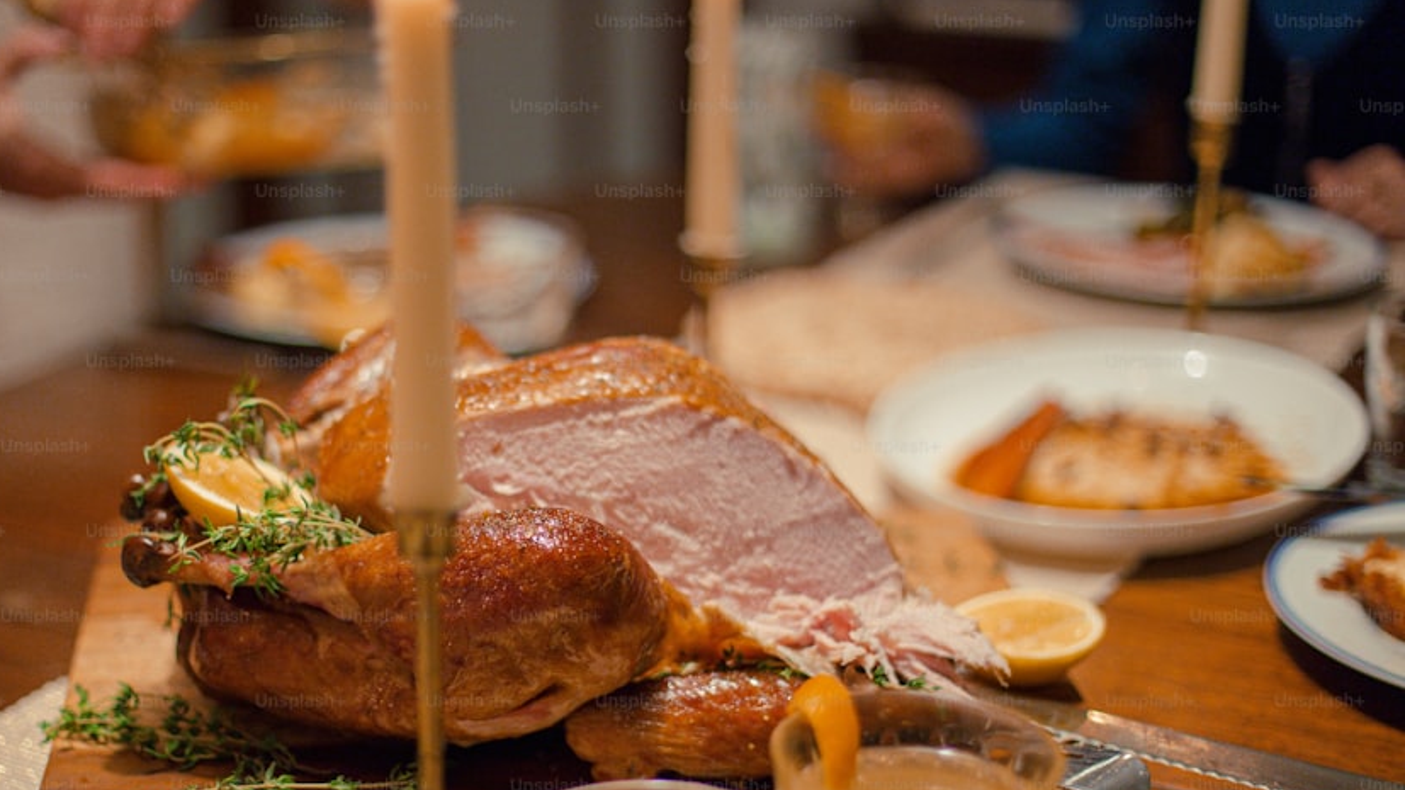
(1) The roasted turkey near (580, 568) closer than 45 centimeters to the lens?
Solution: no
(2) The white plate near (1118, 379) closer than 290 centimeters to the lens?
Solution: yes
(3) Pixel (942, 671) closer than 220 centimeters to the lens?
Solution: yes
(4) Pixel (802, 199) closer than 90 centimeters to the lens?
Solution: no
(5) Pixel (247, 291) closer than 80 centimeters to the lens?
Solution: no
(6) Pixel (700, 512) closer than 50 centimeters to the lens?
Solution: no
